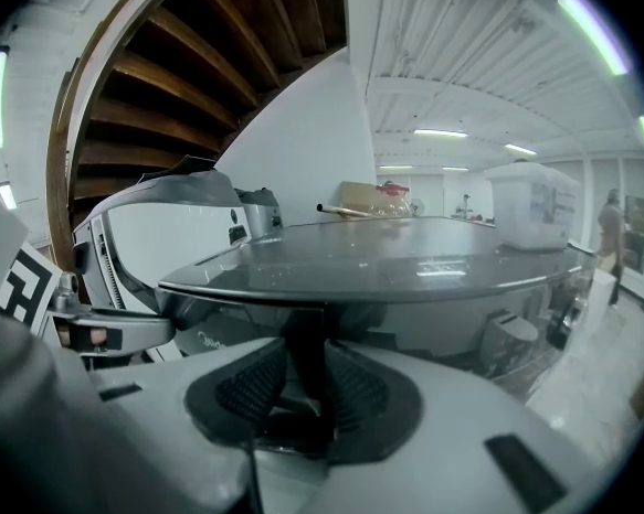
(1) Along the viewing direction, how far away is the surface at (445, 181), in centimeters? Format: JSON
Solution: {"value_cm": 438.3}
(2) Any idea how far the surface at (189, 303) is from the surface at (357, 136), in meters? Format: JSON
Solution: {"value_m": 1.722}
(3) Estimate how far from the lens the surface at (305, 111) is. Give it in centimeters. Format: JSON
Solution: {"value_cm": 120.1}
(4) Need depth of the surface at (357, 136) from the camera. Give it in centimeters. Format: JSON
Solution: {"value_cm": 132.9}
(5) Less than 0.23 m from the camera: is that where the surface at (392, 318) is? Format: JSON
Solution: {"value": true}
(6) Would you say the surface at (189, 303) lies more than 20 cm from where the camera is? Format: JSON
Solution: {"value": false}
